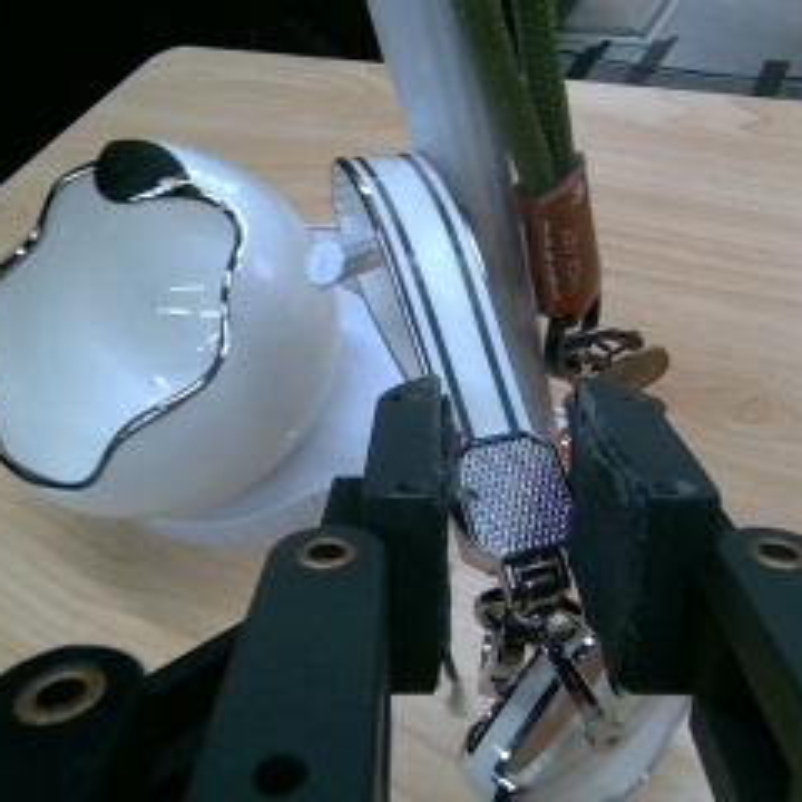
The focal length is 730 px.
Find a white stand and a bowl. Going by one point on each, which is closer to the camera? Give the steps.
White stand: at (456, 185), depth ≈ 14.2 cm
Bowl: at (135, 352), depth ≈ 30.5 cm
Depths: 14.2 < 30.5
Closer: white stand
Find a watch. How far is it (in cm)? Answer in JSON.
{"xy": [512, 499], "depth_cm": 10.0}
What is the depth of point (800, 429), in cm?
25.7
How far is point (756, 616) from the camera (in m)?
0.062
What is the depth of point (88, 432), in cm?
29.0
